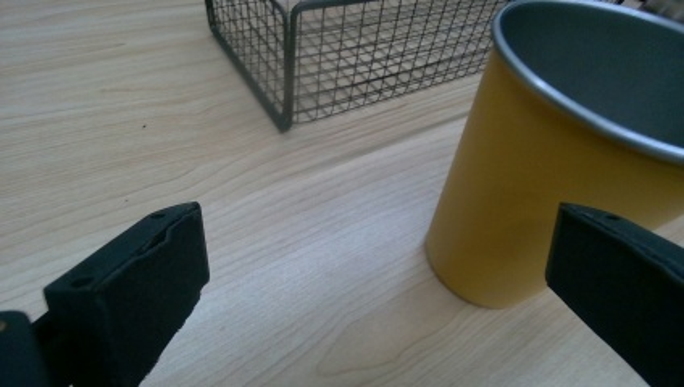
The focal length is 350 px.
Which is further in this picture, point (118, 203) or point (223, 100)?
point (223, 100)

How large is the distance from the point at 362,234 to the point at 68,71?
0.772 feet

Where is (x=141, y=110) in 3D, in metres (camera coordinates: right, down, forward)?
(-0.130, -0.054, 0.227)

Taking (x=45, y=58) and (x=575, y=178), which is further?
(x=45, y=58)

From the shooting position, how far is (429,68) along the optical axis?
0.990 feet

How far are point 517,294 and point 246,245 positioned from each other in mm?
129

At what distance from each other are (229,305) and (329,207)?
2.90 inches

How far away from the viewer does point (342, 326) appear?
0.158m

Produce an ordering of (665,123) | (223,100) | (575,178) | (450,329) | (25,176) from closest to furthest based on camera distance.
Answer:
1. (575,178)
2. (665,123)
3. (450,329)
4. (25,176)
5. (223,100)

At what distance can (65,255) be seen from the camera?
0.161m

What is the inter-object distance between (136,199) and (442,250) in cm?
16.0

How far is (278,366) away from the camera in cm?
14.4

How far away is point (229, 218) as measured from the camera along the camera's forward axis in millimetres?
185

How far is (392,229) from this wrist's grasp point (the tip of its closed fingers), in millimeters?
85

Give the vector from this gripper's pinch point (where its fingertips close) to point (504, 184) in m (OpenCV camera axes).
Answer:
(0.043, -0.009, 0.003)

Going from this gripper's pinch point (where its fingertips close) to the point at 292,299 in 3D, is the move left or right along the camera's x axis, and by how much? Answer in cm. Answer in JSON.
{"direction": "left", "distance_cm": 3.3}

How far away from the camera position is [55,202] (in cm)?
17.7

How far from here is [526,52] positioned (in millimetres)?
136

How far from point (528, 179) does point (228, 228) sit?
14.0 centimetres

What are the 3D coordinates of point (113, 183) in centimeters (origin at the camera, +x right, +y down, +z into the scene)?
(-12.4, -0.5, 18.9)

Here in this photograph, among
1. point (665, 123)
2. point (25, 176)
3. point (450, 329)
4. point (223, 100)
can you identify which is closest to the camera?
point (665, 123)

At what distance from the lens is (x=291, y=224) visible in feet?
0.615

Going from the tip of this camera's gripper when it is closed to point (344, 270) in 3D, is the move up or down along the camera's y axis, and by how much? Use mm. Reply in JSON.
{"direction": "down", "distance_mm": 32}

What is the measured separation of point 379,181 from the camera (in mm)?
215

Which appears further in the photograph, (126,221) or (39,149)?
(39,149)

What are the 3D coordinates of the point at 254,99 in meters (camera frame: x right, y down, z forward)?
(-0.062, -0.067, 0.249)

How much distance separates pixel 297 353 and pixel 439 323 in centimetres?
6.7
